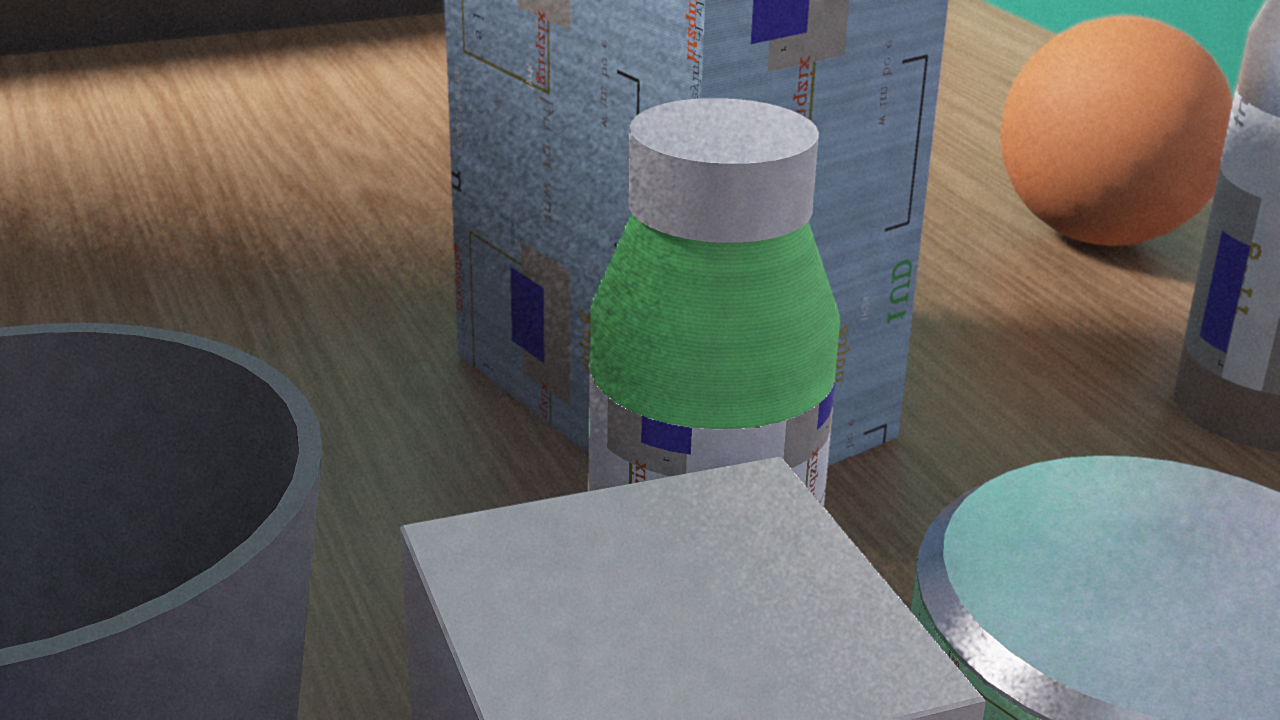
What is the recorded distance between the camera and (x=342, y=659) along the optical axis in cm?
29.8

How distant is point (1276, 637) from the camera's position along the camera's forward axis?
9.99 inches

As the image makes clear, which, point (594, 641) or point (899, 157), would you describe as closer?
point (594, 641)

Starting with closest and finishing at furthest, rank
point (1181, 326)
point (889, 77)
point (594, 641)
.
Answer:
1. point (594, 641)
2. point (889, 77)
3. point (1181, 326)

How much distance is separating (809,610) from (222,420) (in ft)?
0.297

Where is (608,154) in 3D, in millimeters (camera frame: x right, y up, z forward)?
(-6, 42, 323)

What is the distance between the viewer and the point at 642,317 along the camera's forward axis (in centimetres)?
25.1

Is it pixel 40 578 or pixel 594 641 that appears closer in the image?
pixel 594 641

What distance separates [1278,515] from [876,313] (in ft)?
0.321

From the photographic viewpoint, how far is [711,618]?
0.212m

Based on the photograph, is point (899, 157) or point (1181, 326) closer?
point (899, 157)

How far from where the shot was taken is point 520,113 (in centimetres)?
34.7

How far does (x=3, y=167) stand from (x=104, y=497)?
1.002 feet

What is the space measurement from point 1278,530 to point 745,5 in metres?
0.135

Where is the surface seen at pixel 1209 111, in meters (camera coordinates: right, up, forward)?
(0.158, 0.069, 0.438)

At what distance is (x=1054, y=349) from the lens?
416mm

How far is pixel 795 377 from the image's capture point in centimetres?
25.3

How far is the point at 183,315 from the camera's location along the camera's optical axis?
422 millimetres

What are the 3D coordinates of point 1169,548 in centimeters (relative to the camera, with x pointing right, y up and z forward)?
(9.2, -3.3, 27.5)

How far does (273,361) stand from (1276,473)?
0.800ft

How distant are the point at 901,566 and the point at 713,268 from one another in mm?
109

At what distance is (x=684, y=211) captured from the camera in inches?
9.57

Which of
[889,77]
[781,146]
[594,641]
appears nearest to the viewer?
[594,641]
